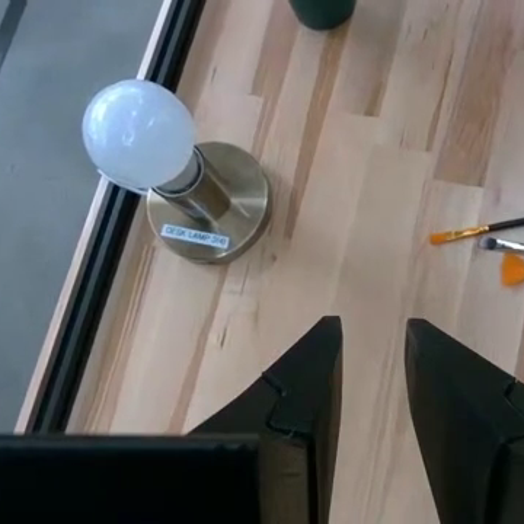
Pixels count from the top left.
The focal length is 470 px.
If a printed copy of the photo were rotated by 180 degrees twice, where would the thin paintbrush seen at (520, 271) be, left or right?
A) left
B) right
B
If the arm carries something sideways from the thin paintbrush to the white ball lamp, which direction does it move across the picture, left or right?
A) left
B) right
A
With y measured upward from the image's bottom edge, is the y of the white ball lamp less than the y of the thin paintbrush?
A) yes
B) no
B
